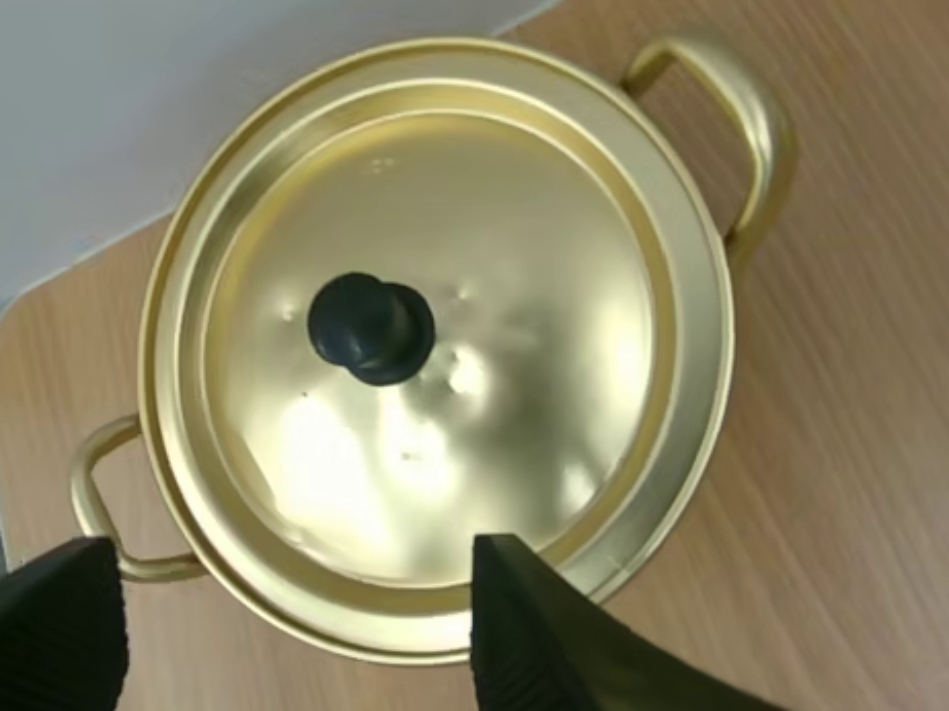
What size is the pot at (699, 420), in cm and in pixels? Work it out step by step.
Actual span ≈ 16.9 cm
Edges: (349, 657), (520, 48)
Apparent span = √((520 − 349)² + (657 − 48)²) = 633 px
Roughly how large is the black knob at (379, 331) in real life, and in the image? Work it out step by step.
Actual span ≈ 3.4 cm
Edges: (313, 298), (429, 356)
Apparent span = √((429 − 313)² + (356 − 298)²) = 130 px
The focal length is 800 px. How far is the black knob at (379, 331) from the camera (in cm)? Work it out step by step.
Depth = focal length × actual span / apparent span = 800 × 3.4 / 130 = 20.9 cm
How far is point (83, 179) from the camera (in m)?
0.305
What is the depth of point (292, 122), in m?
0.238
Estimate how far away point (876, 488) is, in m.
0.233
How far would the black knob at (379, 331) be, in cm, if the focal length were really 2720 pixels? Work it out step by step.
Depth = focal length × actual span / apparent span = 2720 × 3.4 / 130 = 71.1 cm
